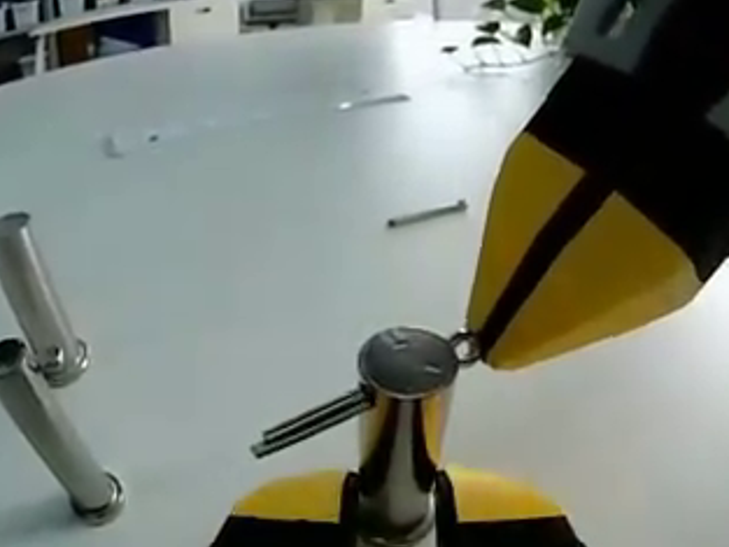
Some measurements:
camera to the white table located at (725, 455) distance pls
136 millimeters

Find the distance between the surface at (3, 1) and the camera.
3257 millimeters

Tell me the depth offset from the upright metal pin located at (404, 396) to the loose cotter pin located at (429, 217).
183 millimeters

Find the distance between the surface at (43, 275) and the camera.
147 millimeters

